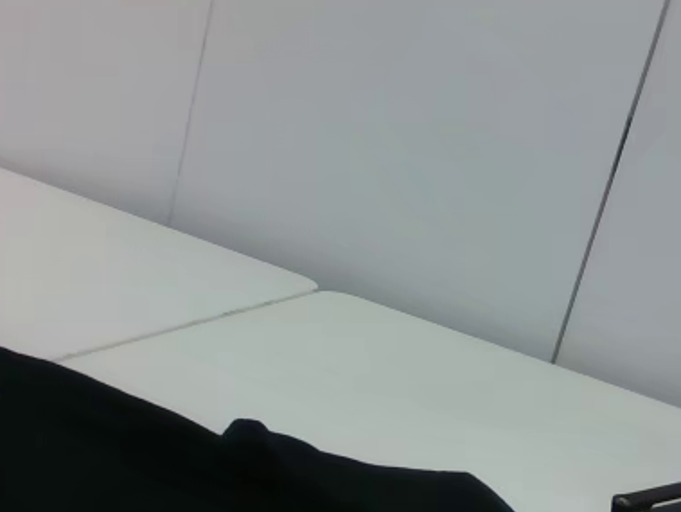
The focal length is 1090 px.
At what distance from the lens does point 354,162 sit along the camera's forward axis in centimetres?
94.6

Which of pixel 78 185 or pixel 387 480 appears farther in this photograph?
pixel 78 185

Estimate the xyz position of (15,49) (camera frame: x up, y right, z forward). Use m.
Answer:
(0.194, -0.306, 1.052)

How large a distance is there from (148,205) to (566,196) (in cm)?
38.7

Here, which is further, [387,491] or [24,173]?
[24,173]

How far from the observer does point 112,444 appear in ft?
1.660

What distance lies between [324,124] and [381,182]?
0.233ft

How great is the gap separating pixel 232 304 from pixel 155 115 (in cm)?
26.4

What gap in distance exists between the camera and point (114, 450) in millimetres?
503

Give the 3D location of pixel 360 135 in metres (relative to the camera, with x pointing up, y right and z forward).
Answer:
(0.102, 0.017, 0.941)

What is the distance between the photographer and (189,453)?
514mm

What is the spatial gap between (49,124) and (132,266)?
0.873 feet

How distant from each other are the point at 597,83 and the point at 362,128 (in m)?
0.197

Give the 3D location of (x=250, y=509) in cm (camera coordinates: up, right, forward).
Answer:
(-11.3, -4.0, 47.9)

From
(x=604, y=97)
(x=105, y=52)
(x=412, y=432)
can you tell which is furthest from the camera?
(x=105, y=52)

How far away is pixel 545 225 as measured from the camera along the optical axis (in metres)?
0.893

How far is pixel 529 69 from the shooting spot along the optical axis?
882 mm

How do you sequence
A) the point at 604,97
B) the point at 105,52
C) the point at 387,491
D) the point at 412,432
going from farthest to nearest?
the point at 105,52, the point at 604,97, the point at 412,432, the point at 387,491

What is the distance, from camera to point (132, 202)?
1.031 m

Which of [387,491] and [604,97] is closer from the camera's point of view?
[387,491]

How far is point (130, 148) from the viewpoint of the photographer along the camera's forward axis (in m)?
1.023

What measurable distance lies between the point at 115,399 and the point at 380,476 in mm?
139

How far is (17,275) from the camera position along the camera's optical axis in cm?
75.4
